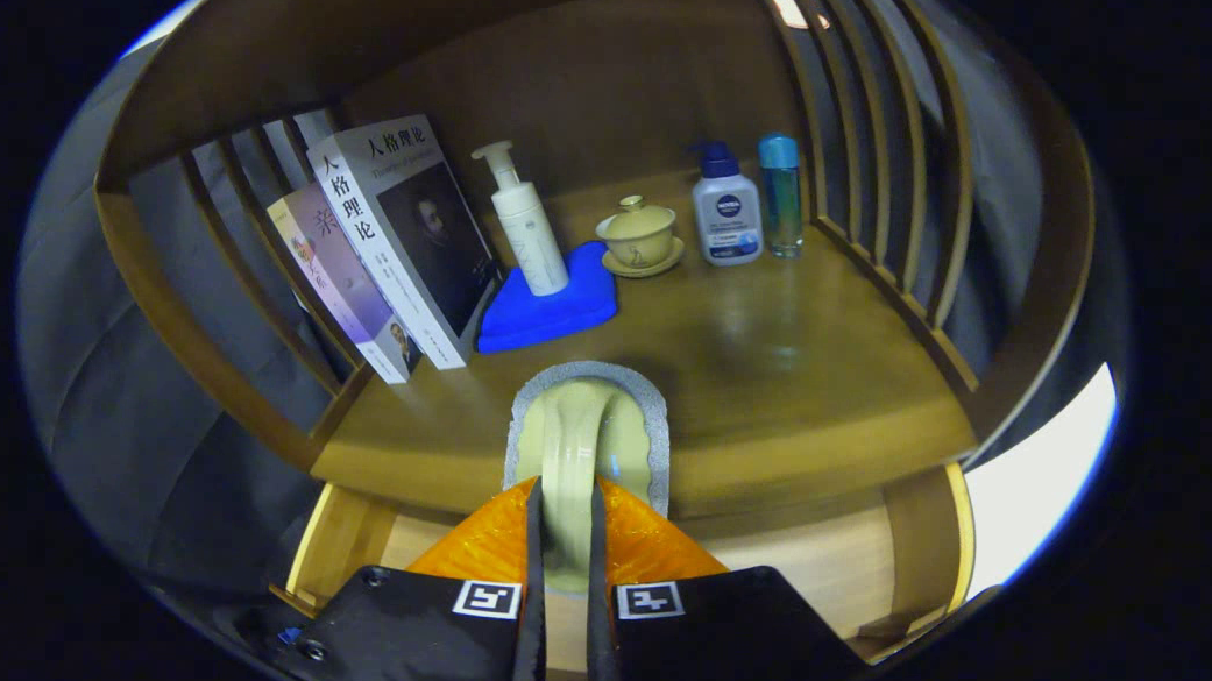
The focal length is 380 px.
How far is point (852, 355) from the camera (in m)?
0.216
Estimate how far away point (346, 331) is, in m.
0.308
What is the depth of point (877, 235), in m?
0.231
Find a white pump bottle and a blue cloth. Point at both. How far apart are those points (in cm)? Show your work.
White pump bottle: pixel (517, 203), depth ≈ 32.1 cm
Blue cloth: pixel (527, 319), depth ≈ 33.9 cm
Gap across the image ≈ 12.0 cm
Depth gap = 33.9 - 32.1 = 1.8 cm
Distance = √(gap across the image² + depth gap²) = √(12.0² + 1.8²) = 12.1 cm
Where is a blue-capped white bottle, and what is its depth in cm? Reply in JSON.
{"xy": [724, 194], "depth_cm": 29.9}
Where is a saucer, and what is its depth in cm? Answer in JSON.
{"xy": [616, 267], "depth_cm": 37.5}
